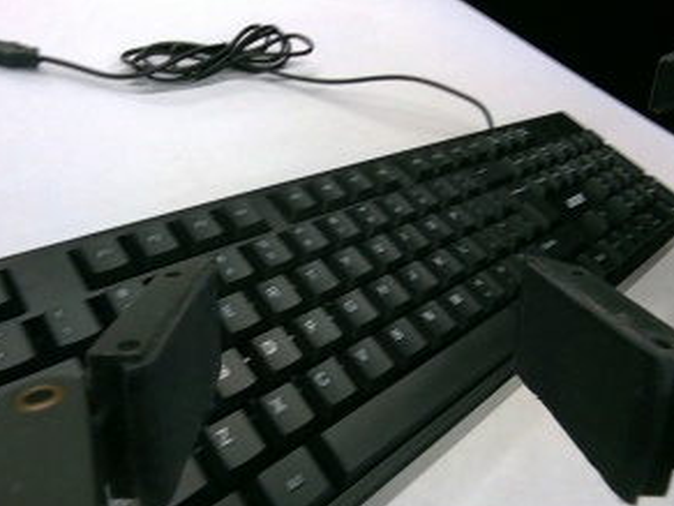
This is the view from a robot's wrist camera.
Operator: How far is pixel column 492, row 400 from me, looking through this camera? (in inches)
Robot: Around 8.2 inches.
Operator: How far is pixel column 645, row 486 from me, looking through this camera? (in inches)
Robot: Around 2.8 inches.
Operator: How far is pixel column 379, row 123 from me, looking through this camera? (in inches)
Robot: Around 13.5 inches.
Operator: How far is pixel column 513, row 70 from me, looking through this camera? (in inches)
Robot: Around 19.6 inches.
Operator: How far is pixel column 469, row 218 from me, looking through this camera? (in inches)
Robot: Around 10.2 inches.
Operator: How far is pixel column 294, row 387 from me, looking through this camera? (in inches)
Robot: Around 6.5 inches.
